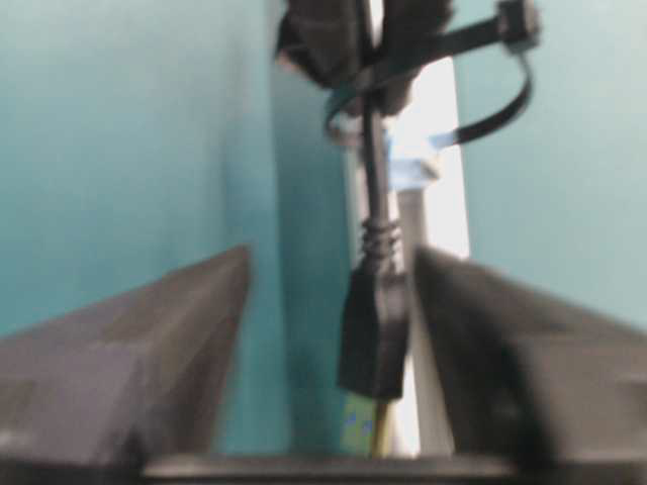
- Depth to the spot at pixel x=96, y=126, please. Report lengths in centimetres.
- around 20.5 centimeters
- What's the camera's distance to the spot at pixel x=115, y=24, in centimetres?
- around 20.9 centimeters
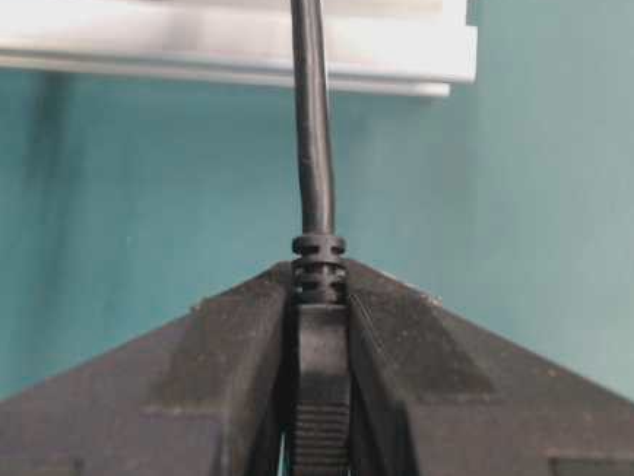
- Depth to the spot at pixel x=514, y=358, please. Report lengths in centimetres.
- around 9.5 centimeters
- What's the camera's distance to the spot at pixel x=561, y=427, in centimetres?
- around 7.6 centimeters
